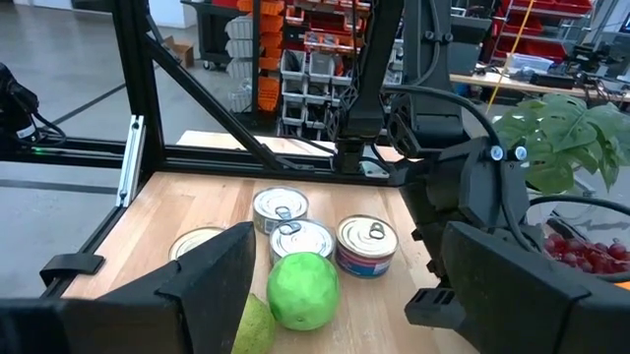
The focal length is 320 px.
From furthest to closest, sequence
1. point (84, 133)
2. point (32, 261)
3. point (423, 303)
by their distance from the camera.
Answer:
point (84, 133), point (32, 261), point (423, 303)

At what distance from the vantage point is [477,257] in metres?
0.084

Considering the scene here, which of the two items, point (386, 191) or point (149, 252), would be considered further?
point (386, 191)

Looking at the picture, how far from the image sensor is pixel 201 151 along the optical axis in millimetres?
612

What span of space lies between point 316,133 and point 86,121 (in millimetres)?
1746

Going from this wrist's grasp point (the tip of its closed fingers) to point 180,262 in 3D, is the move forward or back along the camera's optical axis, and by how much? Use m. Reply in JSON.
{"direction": "back", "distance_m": 0.036}

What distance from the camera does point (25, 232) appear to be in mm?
1437

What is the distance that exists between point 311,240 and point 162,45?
1.229ft

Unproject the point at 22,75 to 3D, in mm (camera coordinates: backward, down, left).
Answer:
(-2940, -951, 2735)

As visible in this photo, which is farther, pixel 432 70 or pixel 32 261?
pixel 32 261

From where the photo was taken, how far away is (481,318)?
0.083 m

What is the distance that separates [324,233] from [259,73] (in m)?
2.220

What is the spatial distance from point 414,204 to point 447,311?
0.356 ft

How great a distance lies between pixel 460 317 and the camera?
275mm

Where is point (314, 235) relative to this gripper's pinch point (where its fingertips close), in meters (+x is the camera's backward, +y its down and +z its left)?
(-0.320, 0.060, 0.012)

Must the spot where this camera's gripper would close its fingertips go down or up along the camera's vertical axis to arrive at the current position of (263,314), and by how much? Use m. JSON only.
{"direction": "down", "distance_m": 0.109}

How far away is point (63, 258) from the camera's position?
385 mm

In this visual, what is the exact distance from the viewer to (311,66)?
7.170 ft

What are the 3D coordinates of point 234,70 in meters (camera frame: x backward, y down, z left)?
(-2.518, -0.848, 0.640)

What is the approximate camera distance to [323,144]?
2.400ft

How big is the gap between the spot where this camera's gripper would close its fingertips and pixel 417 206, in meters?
0.248

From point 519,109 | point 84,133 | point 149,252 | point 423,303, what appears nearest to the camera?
point 423,303

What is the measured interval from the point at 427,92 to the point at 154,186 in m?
0.460

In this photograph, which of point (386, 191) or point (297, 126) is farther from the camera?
point (297, 126)

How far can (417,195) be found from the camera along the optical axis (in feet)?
1.091

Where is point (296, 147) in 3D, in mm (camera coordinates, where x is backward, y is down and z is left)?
(-706, -64, 41)

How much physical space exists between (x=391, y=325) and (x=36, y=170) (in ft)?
7.432
